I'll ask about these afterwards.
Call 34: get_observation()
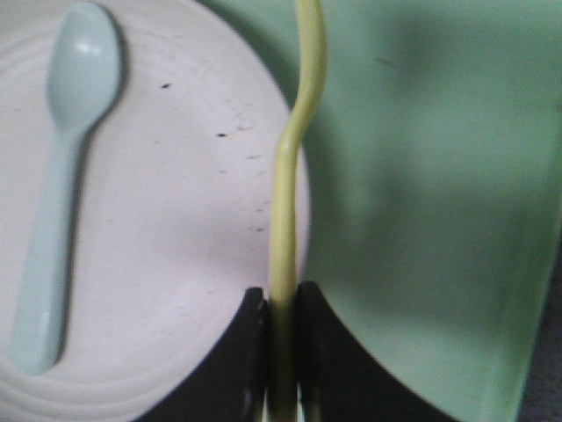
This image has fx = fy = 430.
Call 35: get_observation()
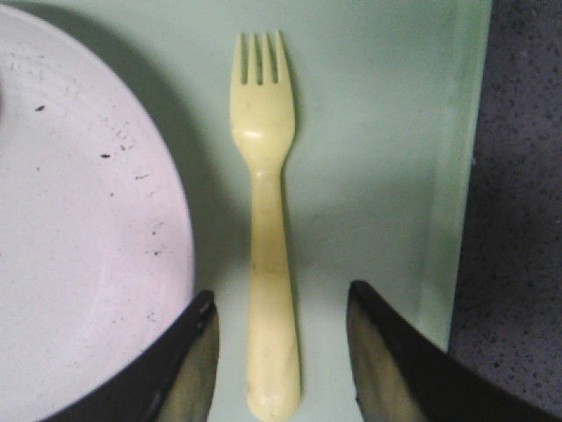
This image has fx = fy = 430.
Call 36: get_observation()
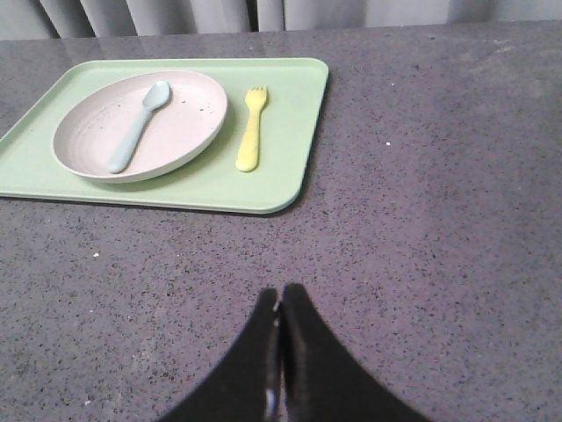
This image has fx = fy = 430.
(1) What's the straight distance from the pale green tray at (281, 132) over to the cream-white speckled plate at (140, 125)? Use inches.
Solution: 6.5
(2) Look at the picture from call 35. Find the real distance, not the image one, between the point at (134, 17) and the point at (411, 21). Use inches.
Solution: 4.5
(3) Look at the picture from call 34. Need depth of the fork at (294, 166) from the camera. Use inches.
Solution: 4.4
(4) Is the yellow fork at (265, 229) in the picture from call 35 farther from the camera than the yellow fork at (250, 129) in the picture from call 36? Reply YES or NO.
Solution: NO
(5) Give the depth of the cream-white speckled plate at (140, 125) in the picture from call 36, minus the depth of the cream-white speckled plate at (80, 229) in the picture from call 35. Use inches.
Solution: 12.6
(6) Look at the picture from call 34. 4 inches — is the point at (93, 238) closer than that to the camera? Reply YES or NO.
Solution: NO
